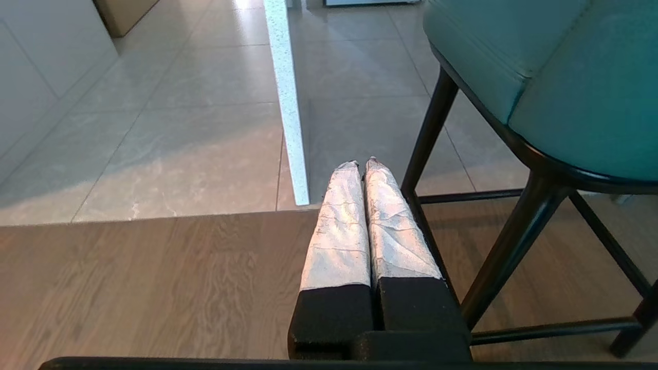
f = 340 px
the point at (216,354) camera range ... 713 millimeters.
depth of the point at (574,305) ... 771 millimeters.
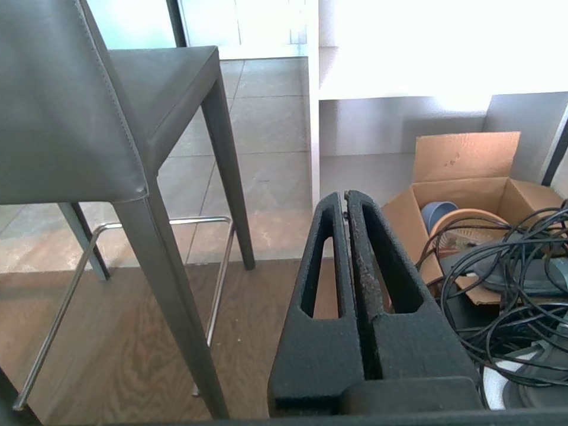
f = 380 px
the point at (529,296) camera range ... 490 millimeters.
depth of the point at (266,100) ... 1920 millimeters.
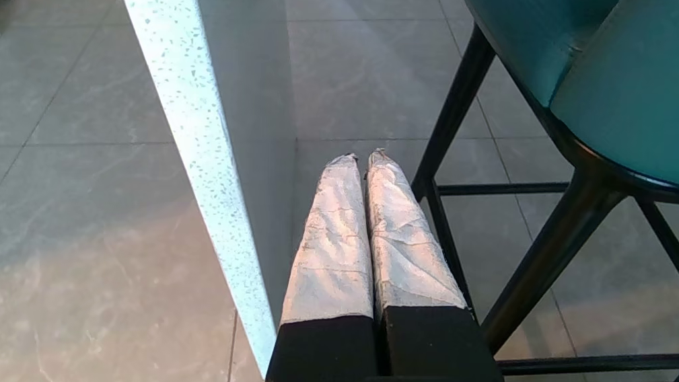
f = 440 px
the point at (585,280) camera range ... 883 millimeters.
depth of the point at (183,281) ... 857 millimeters.
